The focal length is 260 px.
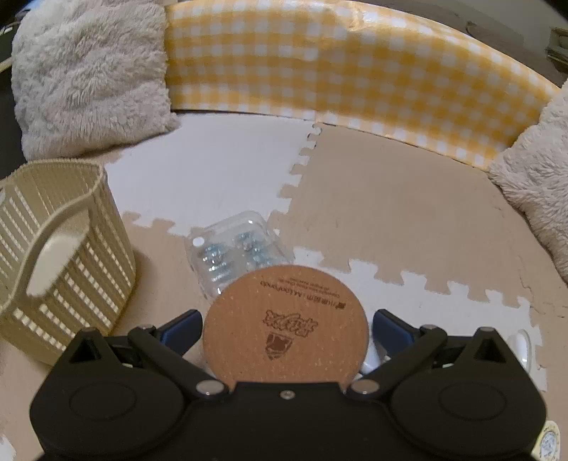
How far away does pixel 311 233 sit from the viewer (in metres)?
0.241

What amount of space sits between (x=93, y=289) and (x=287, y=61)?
1.276ft

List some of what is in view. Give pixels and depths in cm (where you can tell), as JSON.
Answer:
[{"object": "clear pack", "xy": [234, 248]}, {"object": "yellow checked board", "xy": [355, 71], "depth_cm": 32.2}, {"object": "round cork coaster", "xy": [284, 326], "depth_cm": 12.8}]

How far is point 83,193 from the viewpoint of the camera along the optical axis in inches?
6.71

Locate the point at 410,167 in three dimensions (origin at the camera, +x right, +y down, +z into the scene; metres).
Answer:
(0.170, -0.112, 0.337)

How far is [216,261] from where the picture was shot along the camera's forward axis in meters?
0.215

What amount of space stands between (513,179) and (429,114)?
17.2cm

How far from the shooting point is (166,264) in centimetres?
21.0

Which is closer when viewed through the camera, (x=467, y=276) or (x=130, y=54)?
(x=467, y=276)

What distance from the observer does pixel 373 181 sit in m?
0.306

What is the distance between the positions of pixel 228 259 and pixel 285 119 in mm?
307

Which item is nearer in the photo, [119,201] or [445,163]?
[119,201]

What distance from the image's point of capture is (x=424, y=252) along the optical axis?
23.2cm

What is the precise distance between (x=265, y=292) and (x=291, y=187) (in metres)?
0.172

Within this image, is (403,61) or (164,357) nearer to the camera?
(164,357)

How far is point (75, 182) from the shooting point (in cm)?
16.5

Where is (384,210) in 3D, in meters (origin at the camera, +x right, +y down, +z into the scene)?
(0.100, -0.038, 0.269)

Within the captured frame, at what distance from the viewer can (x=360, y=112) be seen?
15.14 inches
